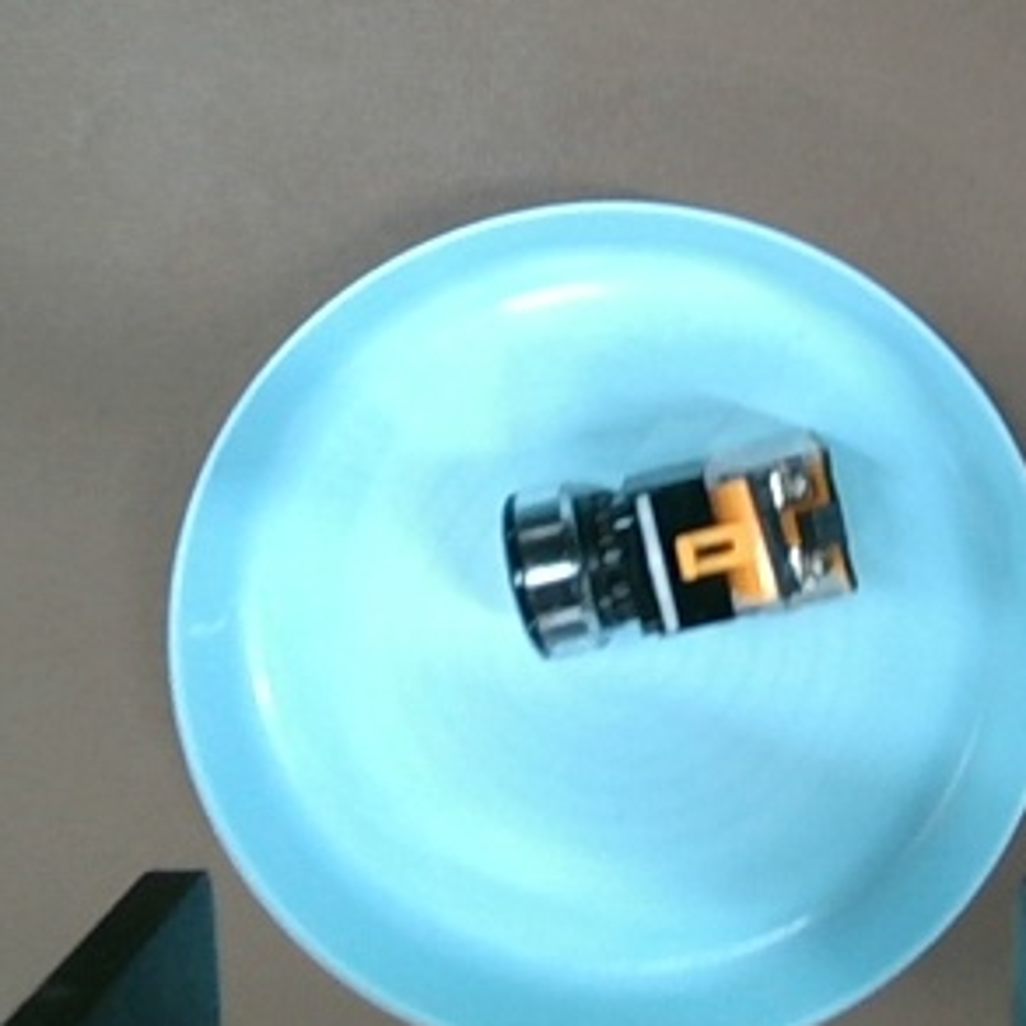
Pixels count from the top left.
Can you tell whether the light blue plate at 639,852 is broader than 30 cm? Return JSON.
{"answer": false}
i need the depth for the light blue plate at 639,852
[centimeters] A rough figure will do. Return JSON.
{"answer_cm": 30}
